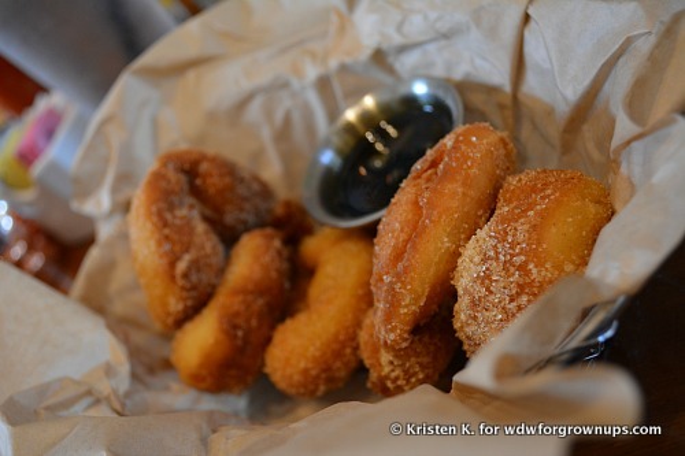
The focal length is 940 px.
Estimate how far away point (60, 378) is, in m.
0.30
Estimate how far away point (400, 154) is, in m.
0.34
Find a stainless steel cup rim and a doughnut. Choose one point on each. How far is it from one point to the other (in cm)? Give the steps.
Stainless steel cup rim: at (356, 119), depth ≈ 36.3 cm
Doughnut: at (434, 228), depth ≈ 27.3 cm
Gap across the image ≈ 4.7 cm
Depth gap = 36.3 - 27.3 = 9.0 cm
Distance = √(gap across the image² + depth gap²) = √(4.7² + 9.0²) = 10.2 cm
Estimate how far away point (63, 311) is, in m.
0.32
